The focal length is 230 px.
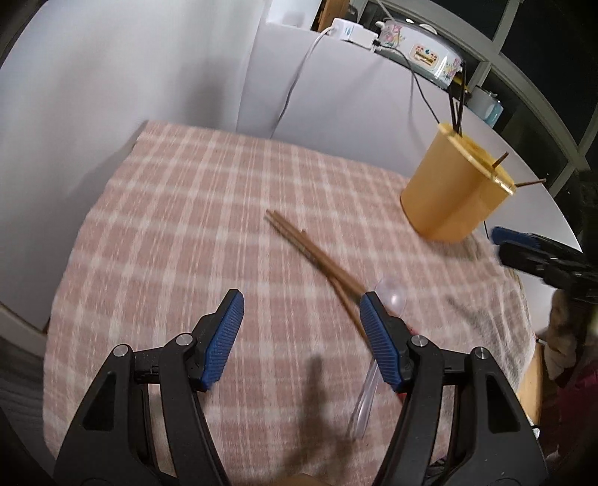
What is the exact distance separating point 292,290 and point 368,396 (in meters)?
0.110

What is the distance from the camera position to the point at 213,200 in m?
0.221

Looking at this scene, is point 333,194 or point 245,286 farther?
point 333,194

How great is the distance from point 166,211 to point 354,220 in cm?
20.6

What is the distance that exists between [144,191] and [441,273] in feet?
1.207

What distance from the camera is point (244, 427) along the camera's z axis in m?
0.109

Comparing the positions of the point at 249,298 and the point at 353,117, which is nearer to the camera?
the point at 249,298

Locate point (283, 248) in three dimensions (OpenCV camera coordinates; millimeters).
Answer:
(-15, 11, 211)

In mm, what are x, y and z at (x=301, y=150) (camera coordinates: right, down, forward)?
(2, -130, 331)

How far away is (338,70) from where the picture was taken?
1.218ft

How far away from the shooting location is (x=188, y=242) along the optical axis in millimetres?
185

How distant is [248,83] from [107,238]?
1.515ft

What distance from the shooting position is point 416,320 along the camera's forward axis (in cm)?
20.3

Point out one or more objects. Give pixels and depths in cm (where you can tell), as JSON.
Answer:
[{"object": "flowered appliance", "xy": [422, 52]}, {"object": "yellow utensil holder", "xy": [450, 186], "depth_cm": 23.1}, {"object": "clear plastic spoon", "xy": [391, 294]}, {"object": "pink checked cloth", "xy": [168, 224], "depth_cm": 18.7}, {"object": "white adapter", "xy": [353, 31]}]

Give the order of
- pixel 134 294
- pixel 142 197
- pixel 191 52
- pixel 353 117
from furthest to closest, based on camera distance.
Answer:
pixel 353 117 > pixel 191 52 > pixel 142 197 > pixel 134 294

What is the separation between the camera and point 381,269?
232 millimetres

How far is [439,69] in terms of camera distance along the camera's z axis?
1.364ft

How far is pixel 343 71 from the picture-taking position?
1.214 ft
